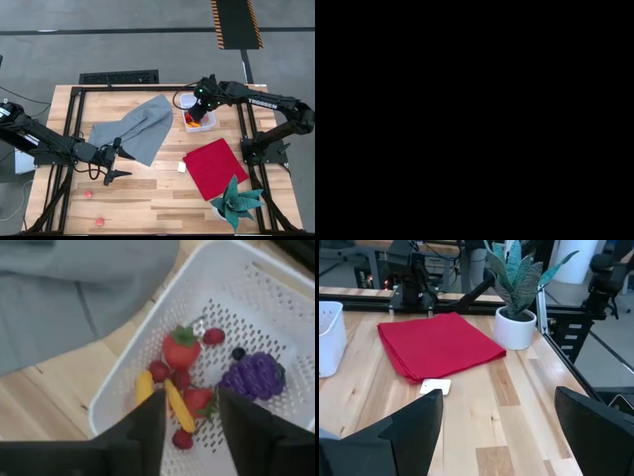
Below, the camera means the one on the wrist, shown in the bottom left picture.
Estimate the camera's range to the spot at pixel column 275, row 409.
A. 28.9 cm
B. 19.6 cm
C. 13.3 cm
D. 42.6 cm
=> B. 19.6 cm
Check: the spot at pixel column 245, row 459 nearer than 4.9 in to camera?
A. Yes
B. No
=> A. Yes
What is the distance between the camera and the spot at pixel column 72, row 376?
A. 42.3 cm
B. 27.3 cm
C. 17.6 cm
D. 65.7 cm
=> B. 27.3 cm
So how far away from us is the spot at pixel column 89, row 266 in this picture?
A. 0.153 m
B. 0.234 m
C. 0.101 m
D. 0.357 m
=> B. 0.234 m
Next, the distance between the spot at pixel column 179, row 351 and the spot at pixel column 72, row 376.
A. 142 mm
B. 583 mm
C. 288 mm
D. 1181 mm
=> A. 142 mm
